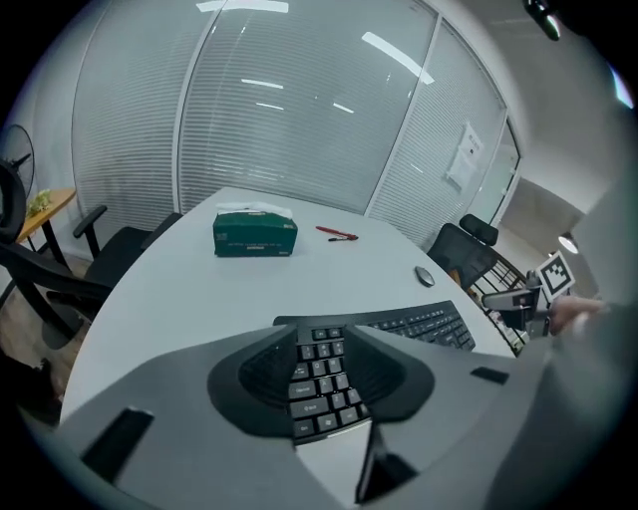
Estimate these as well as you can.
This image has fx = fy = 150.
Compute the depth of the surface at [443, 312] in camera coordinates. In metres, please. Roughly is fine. 0.28 metres, roughly.
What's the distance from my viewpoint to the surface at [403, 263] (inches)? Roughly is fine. The camera is 20 inches from the surface at [403, 263].
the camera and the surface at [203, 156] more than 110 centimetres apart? No
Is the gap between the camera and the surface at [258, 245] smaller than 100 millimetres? No
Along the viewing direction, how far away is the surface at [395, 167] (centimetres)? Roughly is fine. Maybe 76 centimetres.
